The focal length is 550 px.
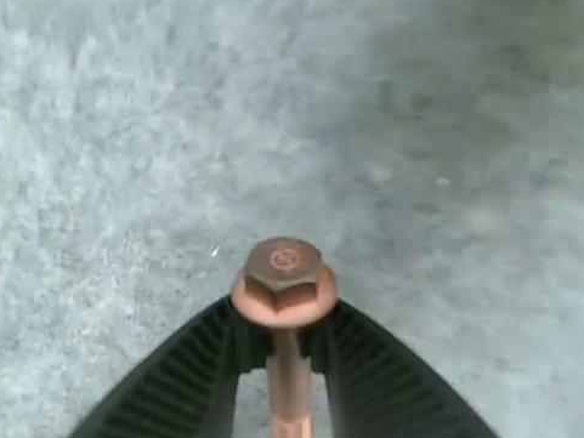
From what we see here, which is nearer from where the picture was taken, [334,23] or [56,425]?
[334,23]

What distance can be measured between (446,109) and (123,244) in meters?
0.116

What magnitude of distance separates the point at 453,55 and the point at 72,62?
0.385ft

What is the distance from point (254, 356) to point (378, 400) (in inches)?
1.29

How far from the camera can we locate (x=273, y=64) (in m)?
0.170

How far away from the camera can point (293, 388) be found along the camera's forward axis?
0.127 m

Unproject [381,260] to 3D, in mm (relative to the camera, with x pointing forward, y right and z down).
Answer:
(195, 32, 15)

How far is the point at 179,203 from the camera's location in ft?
0.598

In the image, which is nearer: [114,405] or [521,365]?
[114,405]

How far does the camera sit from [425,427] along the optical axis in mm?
85

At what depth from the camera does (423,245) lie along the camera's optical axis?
0.195m

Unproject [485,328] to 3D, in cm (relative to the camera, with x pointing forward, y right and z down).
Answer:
(20.8, 7.4, 4.2)

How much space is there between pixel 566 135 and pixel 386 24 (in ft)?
0.244

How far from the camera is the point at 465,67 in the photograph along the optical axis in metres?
0.175

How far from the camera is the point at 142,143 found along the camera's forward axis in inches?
6.89

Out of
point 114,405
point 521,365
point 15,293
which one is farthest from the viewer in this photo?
point 521,365

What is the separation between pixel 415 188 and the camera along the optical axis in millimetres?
187

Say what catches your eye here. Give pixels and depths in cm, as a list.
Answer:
- bolt [282, 289]: 10.8 cm
